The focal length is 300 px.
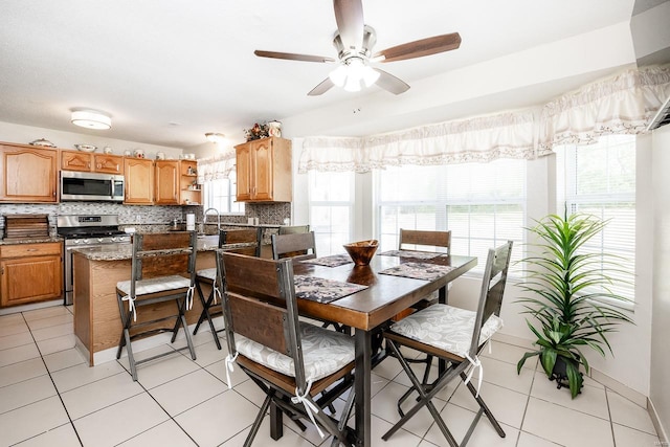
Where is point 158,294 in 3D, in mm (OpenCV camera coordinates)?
(-1354, 546, 2332)

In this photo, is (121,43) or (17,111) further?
(17,111)

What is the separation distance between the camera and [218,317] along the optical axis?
315cm

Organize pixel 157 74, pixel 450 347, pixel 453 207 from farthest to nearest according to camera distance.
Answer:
pixel 453 207
pixel 157 74
pixel 450 347

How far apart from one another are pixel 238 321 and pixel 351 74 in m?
1.44

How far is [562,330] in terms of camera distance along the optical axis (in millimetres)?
2029

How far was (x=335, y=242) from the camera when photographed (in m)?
3.93

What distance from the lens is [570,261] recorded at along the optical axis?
201 cm

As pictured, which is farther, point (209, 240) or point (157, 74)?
point (209, 240)

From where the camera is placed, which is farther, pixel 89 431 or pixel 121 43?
pixel 121 43

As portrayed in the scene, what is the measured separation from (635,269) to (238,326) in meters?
2.44

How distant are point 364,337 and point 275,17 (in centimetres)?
194

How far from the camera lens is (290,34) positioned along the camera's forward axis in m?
2.06

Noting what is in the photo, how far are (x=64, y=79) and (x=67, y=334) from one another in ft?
7.86

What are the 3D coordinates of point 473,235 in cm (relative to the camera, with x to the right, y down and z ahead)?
(140, 12, 306)

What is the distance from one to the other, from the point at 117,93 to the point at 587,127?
414 centimetres

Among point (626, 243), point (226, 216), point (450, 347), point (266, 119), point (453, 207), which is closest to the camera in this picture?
point (450, 347)

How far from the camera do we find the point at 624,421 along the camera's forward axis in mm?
1723

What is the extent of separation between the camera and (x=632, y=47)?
1882 mm

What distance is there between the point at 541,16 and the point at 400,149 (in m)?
1.64

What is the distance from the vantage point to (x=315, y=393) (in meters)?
1.18

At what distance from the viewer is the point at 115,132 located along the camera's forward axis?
4.51 meters

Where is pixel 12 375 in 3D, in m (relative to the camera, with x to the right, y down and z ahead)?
(-2.33, 1.10, 2.20)
